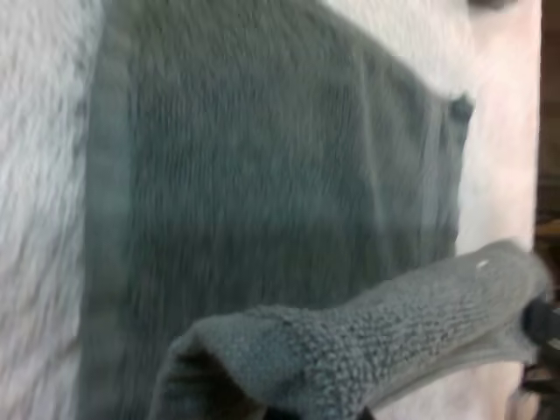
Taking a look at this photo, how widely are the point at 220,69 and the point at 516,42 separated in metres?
0.471

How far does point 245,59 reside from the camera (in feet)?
0.430

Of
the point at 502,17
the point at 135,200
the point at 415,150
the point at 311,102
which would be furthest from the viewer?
the point at 502,17

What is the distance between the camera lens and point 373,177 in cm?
17.5

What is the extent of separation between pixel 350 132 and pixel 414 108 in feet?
0.168

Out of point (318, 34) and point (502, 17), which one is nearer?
point (318, 34)

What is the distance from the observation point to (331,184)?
156 mm

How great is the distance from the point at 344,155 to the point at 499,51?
36.4 cm

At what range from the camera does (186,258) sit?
0.119 m

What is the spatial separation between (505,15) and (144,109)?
1.477ft

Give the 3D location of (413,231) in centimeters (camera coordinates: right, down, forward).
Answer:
(4.7, 0.5, 20.7)

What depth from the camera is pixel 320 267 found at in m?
0.156

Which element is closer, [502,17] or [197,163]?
[197,163]

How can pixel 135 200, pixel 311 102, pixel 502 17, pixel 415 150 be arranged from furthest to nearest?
1. pixel 502 17
2. pixel 415 150
3. pixel 311 102
4. pixel 135 200

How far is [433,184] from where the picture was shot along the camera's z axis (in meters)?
0.231

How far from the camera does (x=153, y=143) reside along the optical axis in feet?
0.368

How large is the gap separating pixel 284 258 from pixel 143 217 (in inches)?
1.77

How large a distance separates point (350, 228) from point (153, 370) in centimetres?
7.6

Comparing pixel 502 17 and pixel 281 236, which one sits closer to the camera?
pixel 281 236

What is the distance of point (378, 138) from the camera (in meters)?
0.179

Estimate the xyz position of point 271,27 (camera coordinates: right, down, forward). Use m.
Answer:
(-0.005, -0.050, 0.138)

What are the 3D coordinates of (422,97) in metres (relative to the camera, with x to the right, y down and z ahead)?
(0.052, -0.049, 0.213)

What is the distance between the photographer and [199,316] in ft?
0.402
